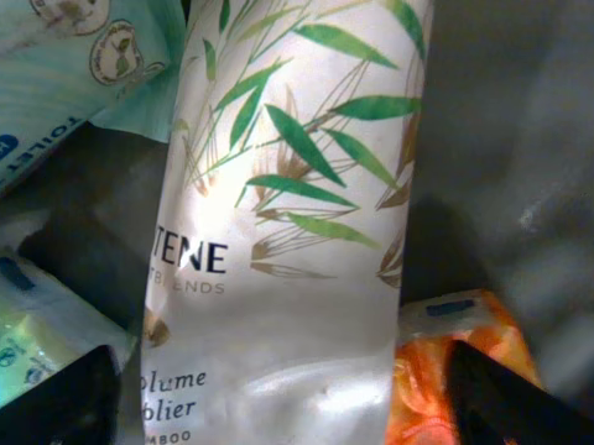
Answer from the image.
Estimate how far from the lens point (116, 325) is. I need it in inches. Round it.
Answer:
5 in
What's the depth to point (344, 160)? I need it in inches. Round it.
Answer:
3 in
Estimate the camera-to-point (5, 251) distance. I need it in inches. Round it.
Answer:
4 in
